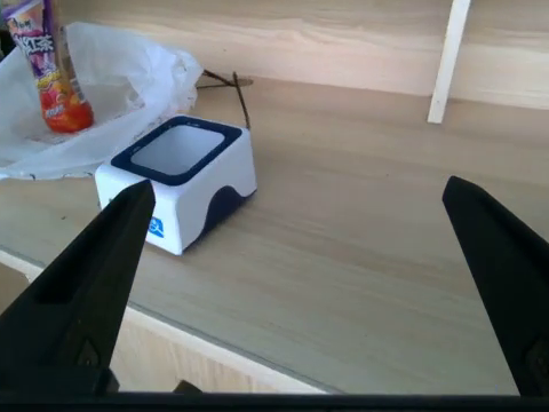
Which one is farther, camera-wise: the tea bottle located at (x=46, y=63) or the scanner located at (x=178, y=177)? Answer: The tea bottle
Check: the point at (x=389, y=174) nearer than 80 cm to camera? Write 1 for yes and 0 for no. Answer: 1
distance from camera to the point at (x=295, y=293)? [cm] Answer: 28.1 cm
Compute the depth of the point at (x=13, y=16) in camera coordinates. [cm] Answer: 45.0 cm
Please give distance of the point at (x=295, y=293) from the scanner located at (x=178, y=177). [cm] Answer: 12.7 cm
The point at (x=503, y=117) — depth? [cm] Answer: 51.3 cm
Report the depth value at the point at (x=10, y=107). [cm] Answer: 52.4 cm
